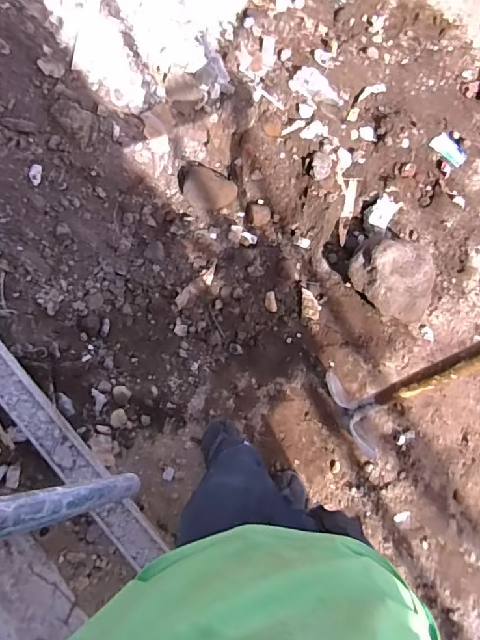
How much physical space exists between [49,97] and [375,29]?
118.4cm

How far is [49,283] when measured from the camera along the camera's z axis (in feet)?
4.441

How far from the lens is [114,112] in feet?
4.390

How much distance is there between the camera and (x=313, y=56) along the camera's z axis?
60.69 inches

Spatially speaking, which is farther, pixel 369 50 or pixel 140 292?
pixel 369 50

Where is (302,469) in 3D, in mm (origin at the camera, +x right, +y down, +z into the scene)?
(181, 432, 1323)

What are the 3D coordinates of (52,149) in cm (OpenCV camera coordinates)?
(-53.2, -48.2, 130.3)

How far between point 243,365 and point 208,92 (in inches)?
32.88

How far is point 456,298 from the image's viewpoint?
142.6cm

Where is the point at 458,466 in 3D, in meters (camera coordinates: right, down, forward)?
(0.609, 0.409, 1.282)

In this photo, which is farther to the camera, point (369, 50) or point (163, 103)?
point (369, 50)

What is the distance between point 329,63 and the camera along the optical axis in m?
1.525

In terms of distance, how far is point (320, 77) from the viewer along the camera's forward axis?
1.475 meters

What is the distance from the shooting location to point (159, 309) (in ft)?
4.702

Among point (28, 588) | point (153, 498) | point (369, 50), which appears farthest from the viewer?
point (369, 50)

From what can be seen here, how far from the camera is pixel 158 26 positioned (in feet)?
4.294

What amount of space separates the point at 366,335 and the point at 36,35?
4.165 feet

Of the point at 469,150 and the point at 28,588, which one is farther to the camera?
the point at 469,150

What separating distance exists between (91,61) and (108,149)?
0.786 ft

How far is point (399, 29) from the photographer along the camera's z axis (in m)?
1.671

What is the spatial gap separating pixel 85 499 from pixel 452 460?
3.377 ft

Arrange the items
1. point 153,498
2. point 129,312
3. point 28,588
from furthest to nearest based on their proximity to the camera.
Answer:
point 129,312
point 153,498
point 28,588

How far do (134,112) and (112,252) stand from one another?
417 millimetres
